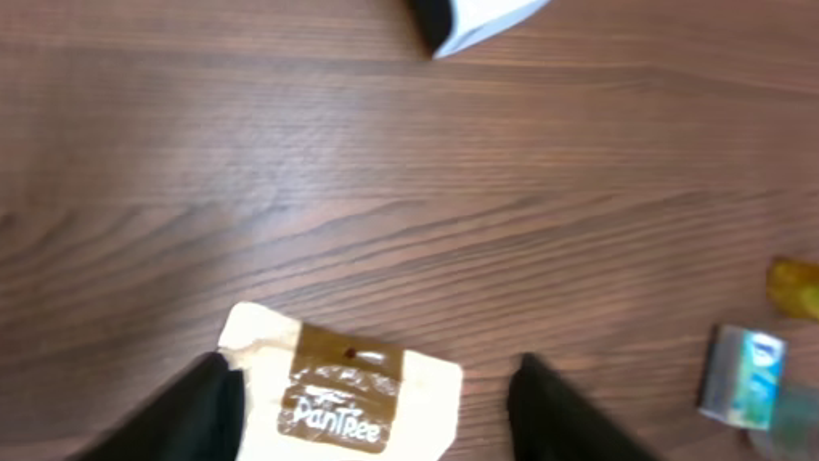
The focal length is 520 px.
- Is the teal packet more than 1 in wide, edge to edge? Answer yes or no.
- yes
